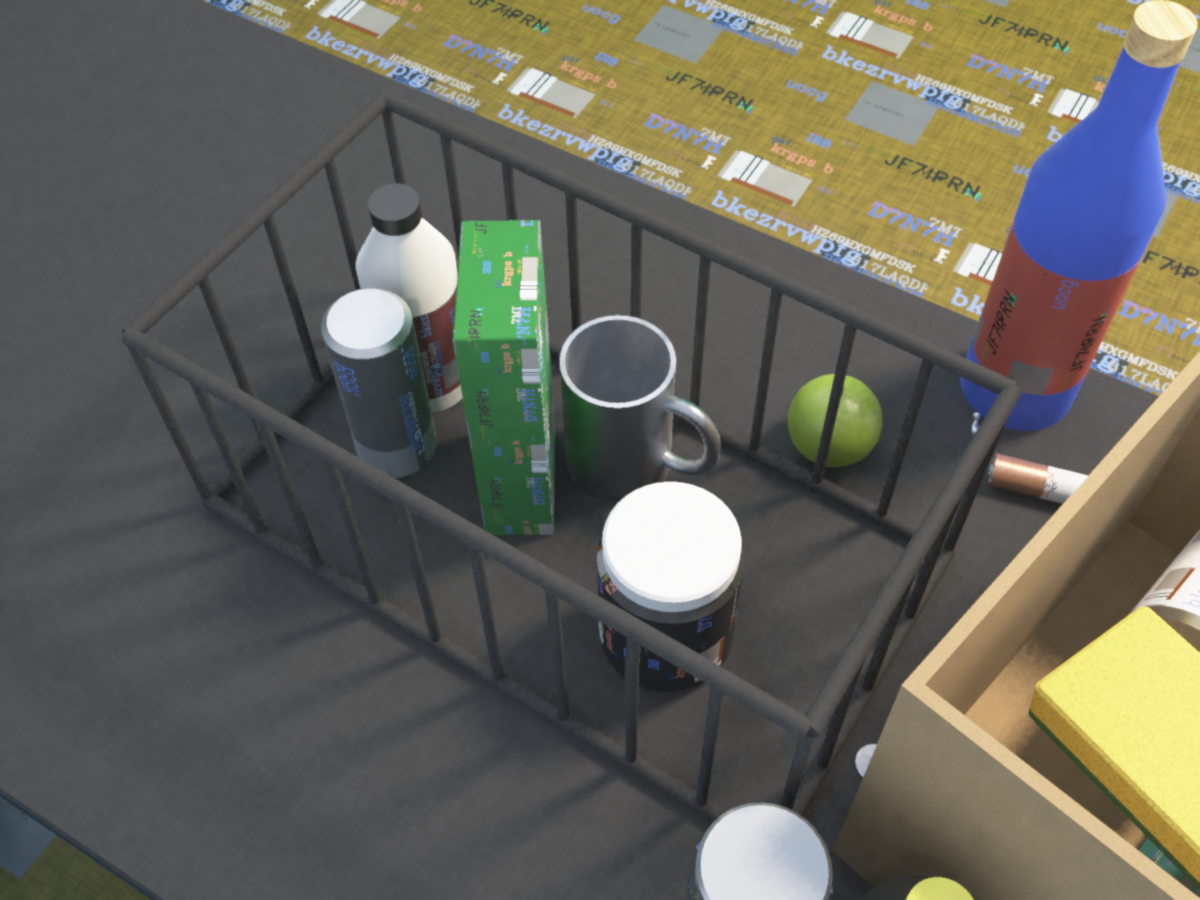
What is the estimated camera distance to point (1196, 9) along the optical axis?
2.177 meters

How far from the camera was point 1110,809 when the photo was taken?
2.436 feet

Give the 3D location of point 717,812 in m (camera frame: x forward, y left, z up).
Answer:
(0.736, -0.065, -0.200)

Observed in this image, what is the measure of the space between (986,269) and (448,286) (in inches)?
48.61

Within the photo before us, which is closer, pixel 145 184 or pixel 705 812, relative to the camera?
pixel 705 812

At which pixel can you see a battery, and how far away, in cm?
(1033,478), 84.6 cm

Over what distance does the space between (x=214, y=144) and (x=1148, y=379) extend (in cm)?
125.4

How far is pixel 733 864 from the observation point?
0.595 m

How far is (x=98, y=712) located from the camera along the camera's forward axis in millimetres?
786

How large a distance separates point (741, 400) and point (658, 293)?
0.361 feet

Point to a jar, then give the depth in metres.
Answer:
(671, 577), 0.702 metres

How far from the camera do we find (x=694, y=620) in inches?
27.94

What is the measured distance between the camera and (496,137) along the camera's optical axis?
41.49 inches

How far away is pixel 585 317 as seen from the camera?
95.0cm

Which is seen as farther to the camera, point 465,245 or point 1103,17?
point 1103,17

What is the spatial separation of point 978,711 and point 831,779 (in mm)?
97

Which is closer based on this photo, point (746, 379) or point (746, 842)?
point (746, 842)

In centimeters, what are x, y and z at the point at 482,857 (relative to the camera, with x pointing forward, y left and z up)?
(73.5, 6.5, -22.4)

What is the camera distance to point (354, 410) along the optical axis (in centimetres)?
81.5
